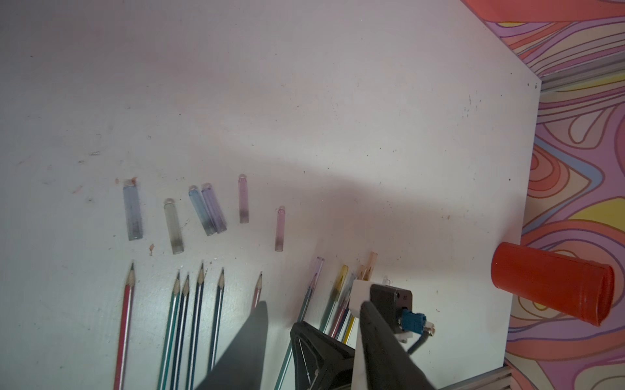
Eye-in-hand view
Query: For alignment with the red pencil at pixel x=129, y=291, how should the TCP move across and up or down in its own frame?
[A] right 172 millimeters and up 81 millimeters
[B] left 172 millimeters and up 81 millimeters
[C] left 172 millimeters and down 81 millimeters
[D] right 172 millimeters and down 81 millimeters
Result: [C]
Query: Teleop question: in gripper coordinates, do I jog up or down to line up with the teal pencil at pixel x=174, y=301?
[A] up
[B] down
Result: [B]
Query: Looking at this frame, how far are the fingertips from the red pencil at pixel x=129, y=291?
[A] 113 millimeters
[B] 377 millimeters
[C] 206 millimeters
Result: [C]
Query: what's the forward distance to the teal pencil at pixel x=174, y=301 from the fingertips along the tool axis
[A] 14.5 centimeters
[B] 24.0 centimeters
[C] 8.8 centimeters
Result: [C]
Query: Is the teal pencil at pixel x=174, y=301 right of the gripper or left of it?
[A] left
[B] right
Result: [A]
